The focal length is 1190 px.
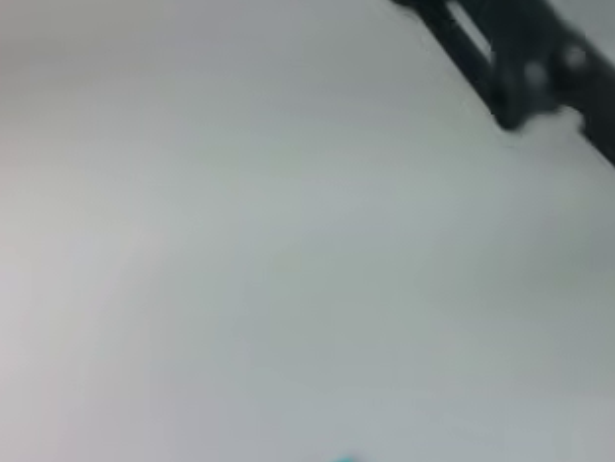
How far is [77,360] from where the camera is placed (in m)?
0.368

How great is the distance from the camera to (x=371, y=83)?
1.362 feet

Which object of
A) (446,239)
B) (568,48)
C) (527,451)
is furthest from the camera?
(446,239)

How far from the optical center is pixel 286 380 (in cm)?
35.0

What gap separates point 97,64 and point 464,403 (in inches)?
7.75

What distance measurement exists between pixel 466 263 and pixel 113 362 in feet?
0.360

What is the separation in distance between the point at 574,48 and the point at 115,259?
0.605 feet

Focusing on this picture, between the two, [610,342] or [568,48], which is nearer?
[568,48]

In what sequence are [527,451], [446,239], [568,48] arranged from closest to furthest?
1. [568,48]
2. [527,451]
3. [446,239]

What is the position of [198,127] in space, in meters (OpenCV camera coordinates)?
(-0.037, -0.036, 0.418)

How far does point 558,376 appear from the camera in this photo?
1.091 ft

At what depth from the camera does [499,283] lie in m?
0.356

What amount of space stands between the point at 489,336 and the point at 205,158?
121mm

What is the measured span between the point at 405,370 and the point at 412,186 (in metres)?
0.068

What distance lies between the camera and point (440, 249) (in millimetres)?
367

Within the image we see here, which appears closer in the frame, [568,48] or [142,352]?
[568,48]

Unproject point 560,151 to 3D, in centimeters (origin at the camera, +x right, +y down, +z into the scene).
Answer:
(8.2, -2.6, 38.1)

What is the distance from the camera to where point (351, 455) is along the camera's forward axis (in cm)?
33.1

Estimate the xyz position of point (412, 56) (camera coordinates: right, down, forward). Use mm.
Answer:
(37, -62, 420)

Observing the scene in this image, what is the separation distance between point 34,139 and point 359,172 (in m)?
0.117

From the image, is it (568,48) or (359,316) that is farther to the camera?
(359,316)

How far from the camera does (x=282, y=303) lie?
367 millimetres

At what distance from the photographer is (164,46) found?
0.446 meters
